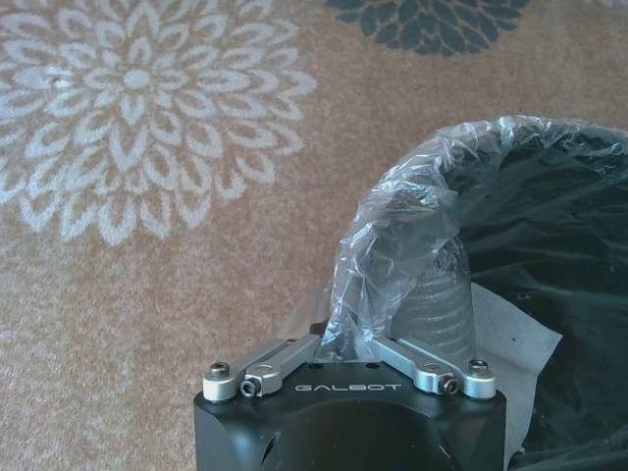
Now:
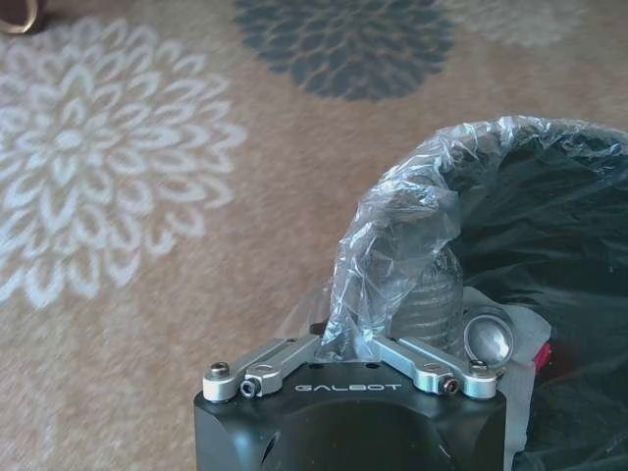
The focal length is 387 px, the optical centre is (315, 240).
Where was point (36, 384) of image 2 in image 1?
[112, 318]
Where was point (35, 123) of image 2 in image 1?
[103, 60]
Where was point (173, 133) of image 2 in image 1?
[241, 78]
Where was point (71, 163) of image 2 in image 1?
[139, 102]
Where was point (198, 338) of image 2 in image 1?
[271, 284]
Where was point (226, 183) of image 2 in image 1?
[295, 131]
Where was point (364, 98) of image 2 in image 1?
[436, 52]
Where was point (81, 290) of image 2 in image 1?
[154, 230]
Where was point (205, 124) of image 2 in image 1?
[274, 70]
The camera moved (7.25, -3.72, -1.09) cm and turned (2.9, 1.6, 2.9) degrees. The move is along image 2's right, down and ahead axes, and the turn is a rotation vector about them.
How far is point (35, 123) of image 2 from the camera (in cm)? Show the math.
In image 1: (103, 60)
Lens distortion: small
With the camera's turn undone = (103, 60) rotated by (-2.9, -1.6, -2.9) degrees = (85, 92)
Disparity in x = 85 - 35 = 50 px
Pixels from centre = 85 - 315 = -230 px
Depth = (focal length * move right - pixels from centre * move ahead) / disparity = (387 * 7.25 - (-230) * (-1.09)) / 50 = (2805.75 - 250.7) / 50 = 2555.05 / 50 = 51.1 cm
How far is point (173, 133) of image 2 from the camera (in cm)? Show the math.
In image 1: (241, 78)
Lens distortion: small
With the camera's turn undone = (241, 78) rotated by (-2.9, -1.6, -2.9) degrees = (224, 104)
Disparity in x = 224 - 173 = 51 px
Pixels from centre = 224 - 315 = -91 px
Depth = (focal length * move right - pixels from centre * move ahead) / disparity = (387 * 7.25 - (-91) * (-1.09)) / 51 = (2805.75 - 99.19) / 51 = 2706.56 / 51 = 53.1 cm
